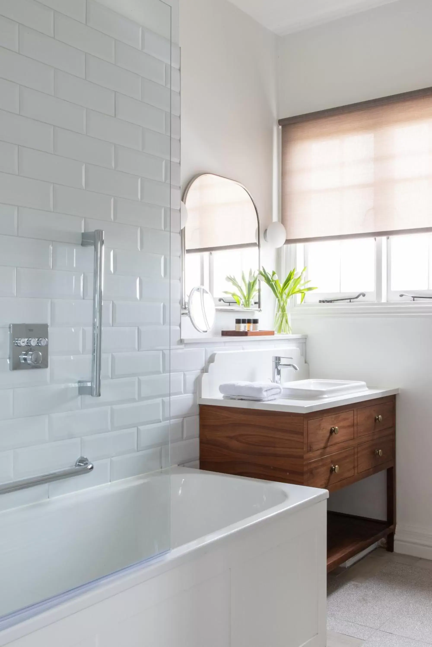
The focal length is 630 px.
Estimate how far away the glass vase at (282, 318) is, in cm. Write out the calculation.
Endpoints: (282, 303), (282, 334)
True span ≈ 18.3 cm
Span in the image = 334 - 303 = 31 px
Distance = focal length × true span / span in the image = 630 × 18.3 / 31 = 371.9 cm
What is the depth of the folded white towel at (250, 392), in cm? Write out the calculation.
Endpoints: (219, 390), (281, 392)
True span ≈ 27.9 cm
Span in the image = √((281 - 219)² + (392 - 390)²) = 62 px
Distance = focal length × true span / span in the image = 630 × 27.9 / 62 = 283.5 cm
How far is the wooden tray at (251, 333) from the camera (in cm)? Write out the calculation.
Endpoints: (221, 333), (274, 333)
True span ≈ 27.5 cm
Span in the image = 274 - 221 = 53 px
Distance = focal length × true span / span in the image = 630 × 27.5 / 53 = 326.9 cm
